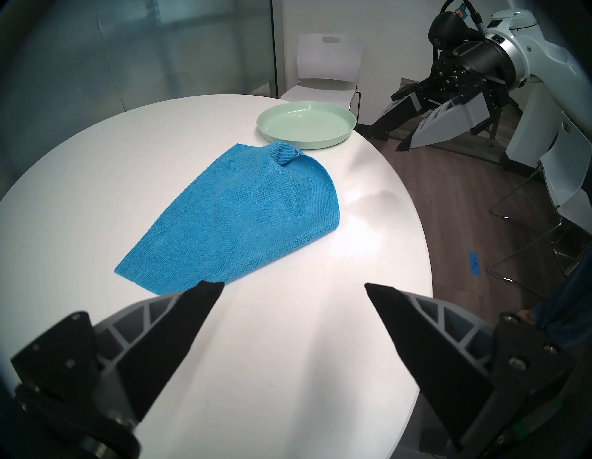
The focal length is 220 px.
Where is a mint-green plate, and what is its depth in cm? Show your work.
Pixel: (307, 125)
Edge pixels: (256, 124), (354, 126)
Apparent size = √((354 − 256)² + (126 − 124)²) = 98 px
Actual size ≈ 18.3 cm
Depth = focal length × actual size ÷ apparent size = 220 × 18.3 ÷ 98 = 41.1 cm
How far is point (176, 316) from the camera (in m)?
0.076
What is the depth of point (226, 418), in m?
0.139
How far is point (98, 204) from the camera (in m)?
0.296
